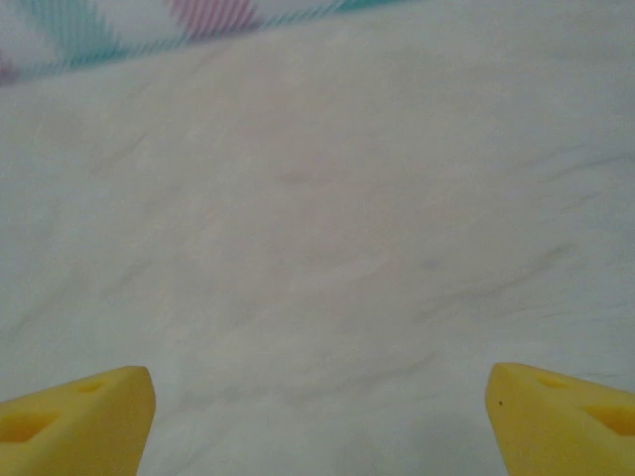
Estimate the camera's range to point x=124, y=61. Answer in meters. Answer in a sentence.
Point x=124, y=61 lies at roughly 0.437 m from the camera.
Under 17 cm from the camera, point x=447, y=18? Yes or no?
no
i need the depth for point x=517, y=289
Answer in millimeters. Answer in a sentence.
The z-distance from the camera to point x=517, y=289 is 218 mm.
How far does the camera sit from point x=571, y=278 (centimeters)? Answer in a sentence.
Seen from the camera, point x=571, y=278 lies at a depth of 21.3 cm.
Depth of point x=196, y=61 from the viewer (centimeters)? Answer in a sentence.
Relative to the camera, point x=196, y=61 sits at a depth of 39.6 cm.
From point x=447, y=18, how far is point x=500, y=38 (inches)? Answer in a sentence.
The straight-line distance between point x=447, y=18 and point x=500, y=38 is 2.0 in.
